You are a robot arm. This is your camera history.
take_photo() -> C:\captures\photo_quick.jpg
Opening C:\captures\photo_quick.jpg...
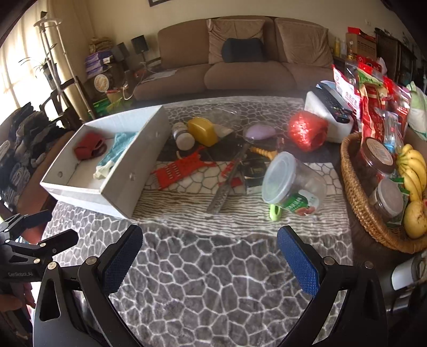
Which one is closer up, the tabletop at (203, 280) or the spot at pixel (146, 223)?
the tabletop at (203, 280)
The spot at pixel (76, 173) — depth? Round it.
0.46m
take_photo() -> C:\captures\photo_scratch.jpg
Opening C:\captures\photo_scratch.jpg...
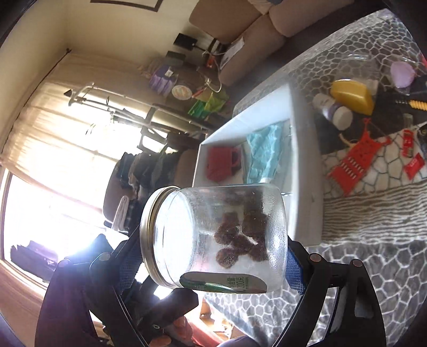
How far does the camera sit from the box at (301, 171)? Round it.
0.22m
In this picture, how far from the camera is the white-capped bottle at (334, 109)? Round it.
0.23m
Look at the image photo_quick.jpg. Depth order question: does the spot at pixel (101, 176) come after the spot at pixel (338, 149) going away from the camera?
yep
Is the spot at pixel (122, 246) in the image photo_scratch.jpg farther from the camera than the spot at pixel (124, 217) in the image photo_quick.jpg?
nope
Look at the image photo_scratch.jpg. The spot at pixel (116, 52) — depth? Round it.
1.43m
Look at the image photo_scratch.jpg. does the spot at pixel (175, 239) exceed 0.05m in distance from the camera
yep
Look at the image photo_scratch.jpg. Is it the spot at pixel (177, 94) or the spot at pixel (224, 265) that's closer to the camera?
the spot at pixel (224, 265)
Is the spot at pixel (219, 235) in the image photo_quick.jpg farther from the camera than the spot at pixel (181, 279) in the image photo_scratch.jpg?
yep
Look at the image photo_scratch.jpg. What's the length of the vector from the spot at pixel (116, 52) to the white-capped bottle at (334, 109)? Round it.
2.43m
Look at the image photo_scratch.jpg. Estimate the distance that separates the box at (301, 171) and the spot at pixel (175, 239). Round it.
0.20m
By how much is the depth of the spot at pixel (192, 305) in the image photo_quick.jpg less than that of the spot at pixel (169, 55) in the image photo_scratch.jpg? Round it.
1.20m
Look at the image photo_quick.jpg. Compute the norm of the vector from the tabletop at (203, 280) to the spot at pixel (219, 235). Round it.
0.08m
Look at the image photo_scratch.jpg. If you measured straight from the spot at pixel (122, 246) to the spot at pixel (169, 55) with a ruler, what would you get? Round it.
1.93m
